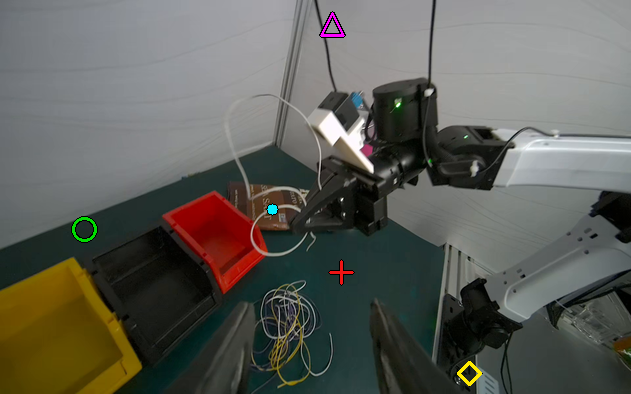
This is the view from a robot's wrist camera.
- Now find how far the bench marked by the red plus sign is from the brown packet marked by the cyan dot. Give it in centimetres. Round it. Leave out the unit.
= 23
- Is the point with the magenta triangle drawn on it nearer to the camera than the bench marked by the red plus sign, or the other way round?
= bench marked by the red plus sign
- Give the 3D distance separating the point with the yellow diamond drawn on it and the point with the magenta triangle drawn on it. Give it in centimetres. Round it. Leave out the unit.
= 88
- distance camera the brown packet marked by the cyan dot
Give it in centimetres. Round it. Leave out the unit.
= 59
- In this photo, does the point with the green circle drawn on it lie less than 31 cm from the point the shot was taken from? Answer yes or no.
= no
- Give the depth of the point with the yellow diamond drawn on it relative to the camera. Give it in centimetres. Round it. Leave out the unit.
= 42
